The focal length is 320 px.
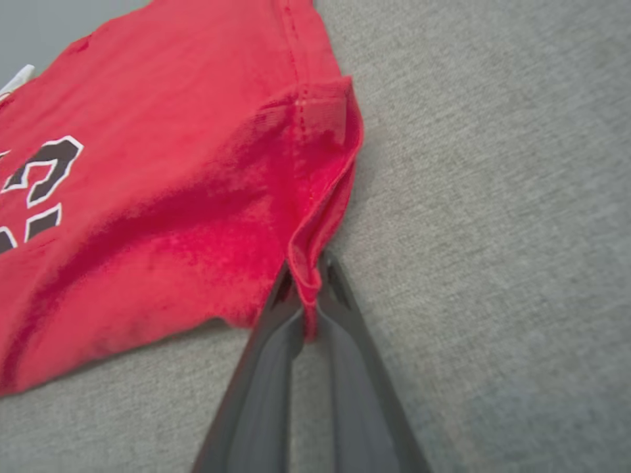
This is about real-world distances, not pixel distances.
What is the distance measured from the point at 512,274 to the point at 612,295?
22mm

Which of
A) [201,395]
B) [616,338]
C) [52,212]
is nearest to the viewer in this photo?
[616,338]

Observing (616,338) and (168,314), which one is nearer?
(616,338)

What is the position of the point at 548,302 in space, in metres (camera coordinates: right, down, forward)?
(0.057, 0.016, 0.081)

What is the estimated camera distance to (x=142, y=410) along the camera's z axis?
10.2 centimetres

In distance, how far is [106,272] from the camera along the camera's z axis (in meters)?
0.116

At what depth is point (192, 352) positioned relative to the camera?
0.341ft

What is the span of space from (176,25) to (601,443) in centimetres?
23.4

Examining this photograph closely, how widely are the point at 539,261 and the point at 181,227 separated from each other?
111mm

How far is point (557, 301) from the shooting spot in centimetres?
8.1

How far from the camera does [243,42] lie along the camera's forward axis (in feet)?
0.468

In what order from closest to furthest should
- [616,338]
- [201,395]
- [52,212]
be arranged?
[616,338] < [201,395] < [52,212]

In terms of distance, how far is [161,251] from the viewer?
0.371 ft

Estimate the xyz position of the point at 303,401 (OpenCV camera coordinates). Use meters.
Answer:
(-0.003, 0.046, 0.089)

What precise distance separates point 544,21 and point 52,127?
0.786ft

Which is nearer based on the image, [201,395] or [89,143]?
[201,395]

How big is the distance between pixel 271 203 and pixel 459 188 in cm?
5.9

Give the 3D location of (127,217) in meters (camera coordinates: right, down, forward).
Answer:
(-0.067, -0.007, 0.112)

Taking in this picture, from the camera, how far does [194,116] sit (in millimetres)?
135

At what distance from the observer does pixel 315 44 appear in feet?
0.429

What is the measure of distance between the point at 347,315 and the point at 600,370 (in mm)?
58

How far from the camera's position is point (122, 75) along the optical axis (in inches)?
6.67
